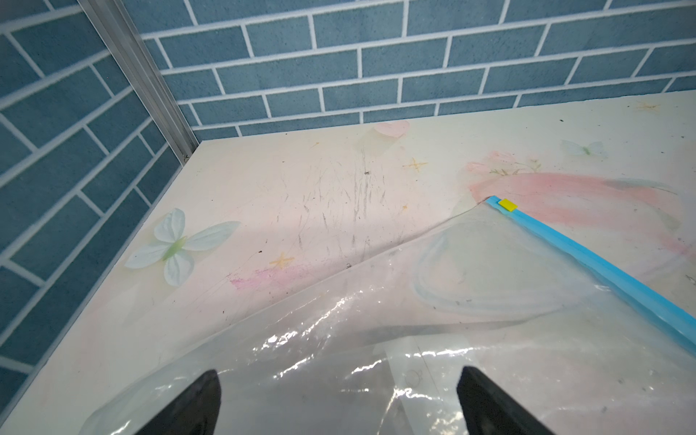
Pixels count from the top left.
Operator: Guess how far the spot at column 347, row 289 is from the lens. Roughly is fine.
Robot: 8in
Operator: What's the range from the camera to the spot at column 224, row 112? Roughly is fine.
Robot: 16in
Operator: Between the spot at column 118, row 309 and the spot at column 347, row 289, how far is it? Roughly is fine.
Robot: 8in
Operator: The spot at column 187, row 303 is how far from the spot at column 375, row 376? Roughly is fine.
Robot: 7in
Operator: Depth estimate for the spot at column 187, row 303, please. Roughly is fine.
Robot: 9in
